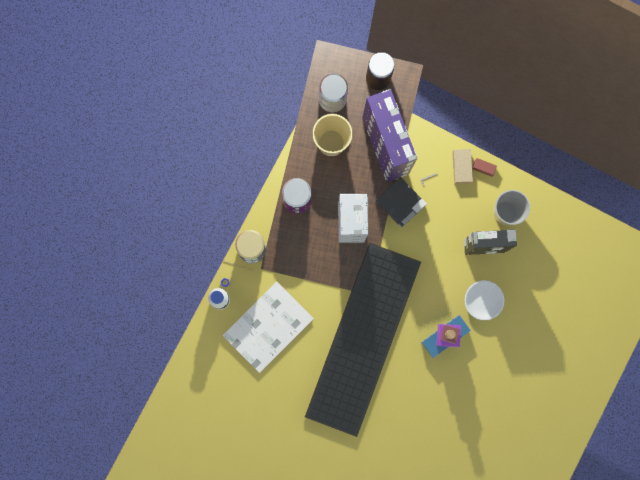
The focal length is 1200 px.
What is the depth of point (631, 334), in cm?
280.5
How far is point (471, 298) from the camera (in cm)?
280.4
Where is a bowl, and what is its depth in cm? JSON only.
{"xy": [484, 300], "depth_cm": 280.5}
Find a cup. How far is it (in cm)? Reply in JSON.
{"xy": [332, 134], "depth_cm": 284.0}
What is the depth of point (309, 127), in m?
2.85
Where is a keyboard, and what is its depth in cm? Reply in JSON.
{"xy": [363, 339], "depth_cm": 277.9}
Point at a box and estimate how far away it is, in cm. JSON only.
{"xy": [401, 202], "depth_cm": 280.1}
